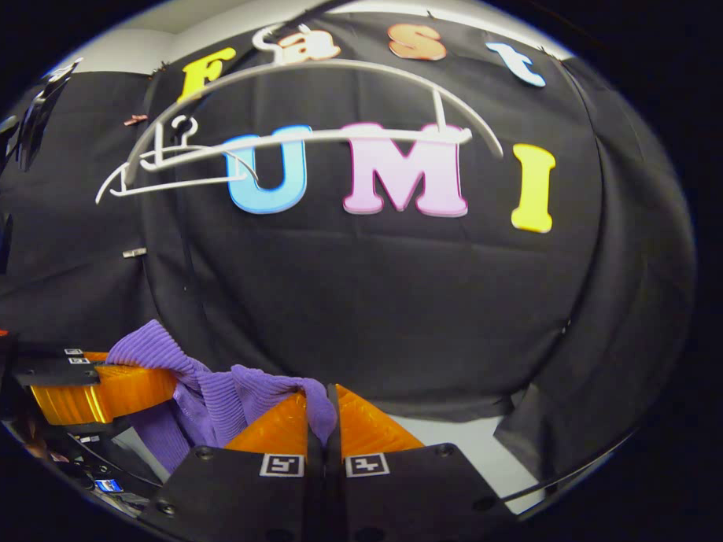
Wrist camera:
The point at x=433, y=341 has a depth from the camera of 85.9 cm.
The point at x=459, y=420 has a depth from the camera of 99.8 cm.
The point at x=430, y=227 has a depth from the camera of 70.4 cm.
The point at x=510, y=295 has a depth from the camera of 75.9 cm.
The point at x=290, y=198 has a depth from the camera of 70.4 cm.
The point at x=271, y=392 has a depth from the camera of 12.4 cm.
